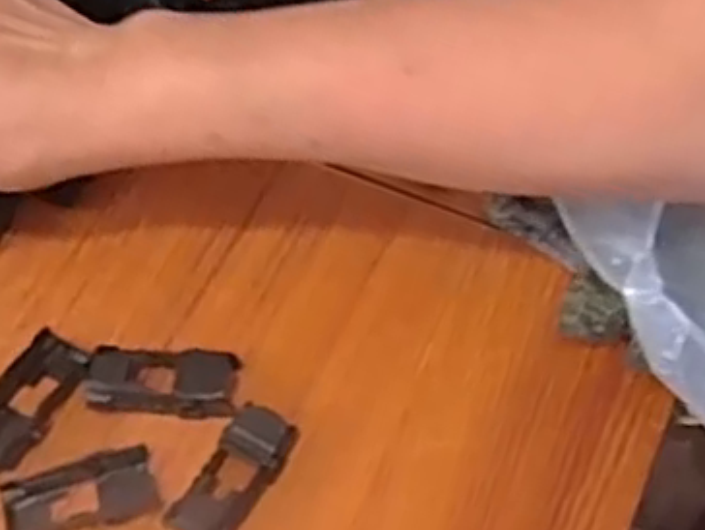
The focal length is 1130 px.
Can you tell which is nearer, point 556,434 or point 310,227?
point 556,434

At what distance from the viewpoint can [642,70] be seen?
335 mm

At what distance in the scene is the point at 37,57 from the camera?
0.379 m

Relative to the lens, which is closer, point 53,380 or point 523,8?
point 523,8

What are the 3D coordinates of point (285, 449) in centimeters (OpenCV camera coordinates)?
(-2.4, 6.6, 40.7)

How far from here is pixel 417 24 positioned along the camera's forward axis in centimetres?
35.5

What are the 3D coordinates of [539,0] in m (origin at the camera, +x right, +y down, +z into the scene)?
(0.058, -0.082, 0.346)

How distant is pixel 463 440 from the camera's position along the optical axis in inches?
16.52

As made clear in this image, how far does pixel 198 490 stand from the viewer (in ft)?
1.307

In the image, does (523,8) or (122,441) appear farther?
(122,441)

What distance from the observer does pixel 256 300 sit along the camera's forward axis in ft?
1.477

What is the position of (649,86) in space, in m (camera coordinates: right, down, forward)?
(0.089, -0.054, 0.336)

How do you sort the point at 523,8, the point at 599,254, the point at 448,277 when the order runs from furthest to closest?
the point at 448,277
the point at 599,254
the point at 523,8

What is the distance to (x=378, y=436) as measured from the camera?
0.418 meters

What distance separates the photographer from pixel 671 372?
1.297 feet

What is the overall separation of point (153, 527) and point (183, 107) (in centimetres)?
14.7

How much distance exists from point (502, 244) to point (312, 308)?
0.084 meters

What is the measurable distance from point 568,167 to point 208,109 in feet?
0.386

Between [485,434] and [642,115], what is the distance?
0.141 metres

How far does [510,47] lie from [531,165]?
0.040 metres

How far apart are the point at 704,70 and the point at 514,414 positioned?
0.508 feet

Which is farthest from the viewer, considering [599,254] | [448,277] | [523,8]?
[448,277]

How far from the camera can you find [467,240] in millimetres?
466
